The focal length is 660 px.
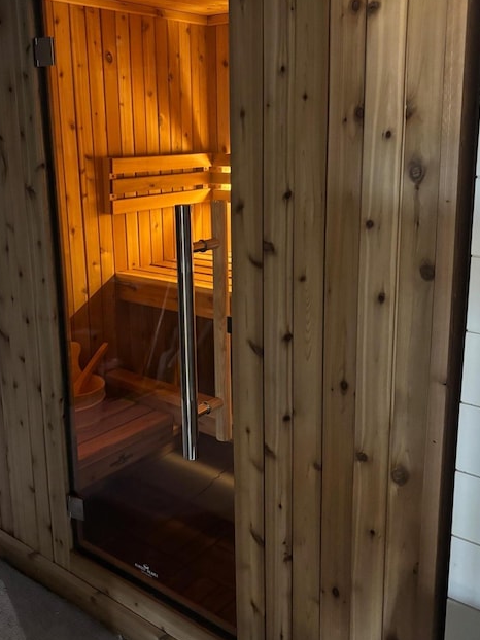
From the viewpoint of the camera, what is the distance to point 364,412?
1.39 meters

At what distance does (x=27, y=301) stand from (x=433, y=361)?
1319 millimetres

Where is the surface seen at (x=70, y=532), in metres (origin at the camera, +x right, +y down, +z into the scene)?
(-0.56, 0.70, 2.20)

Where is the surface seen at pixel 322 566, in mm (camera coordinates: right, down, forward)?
(187, 560, 1551)

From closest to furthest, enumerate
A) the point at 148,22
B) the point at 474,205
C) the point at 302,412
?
the point at 474,205 < the point at 302,412 < the point at 148,22

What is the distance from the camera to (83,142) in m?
2.67

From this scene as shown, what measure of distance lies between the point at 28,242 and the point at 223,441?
0.88 m

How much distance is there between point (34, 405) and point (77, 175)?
3.35 ft

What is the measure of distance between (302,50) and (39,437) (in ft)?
4.98

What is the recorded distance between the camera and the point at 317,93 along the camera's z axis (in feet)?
4.23

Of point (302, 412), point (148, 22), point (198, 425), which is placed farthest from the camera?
point (148, 22)

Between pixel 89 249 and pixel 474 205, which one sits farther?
pixel 89 249

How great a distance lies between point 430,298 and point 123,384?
1671 millimetres

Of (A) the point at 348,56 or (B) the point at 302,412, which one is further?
(B) the point at 302,412

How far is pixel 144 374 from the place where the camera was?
2688 mm

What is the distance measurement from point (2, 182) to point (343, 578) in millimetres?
1483

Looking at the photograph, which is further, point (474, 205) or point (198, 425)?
point (198, 425)

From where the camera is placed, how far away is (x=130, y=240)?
2801 millimetres

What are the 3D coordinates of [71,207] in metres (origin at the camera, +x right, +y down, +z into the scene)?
(-0.69, -0.46, 2.66)

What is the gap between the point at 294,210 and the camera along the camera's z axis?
1.39 metres

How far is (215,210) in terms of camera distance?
2180mm

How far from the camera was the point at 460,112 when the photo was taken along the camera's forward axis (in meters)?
1.14

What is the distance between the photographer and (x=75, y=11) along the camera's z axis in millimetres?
2404
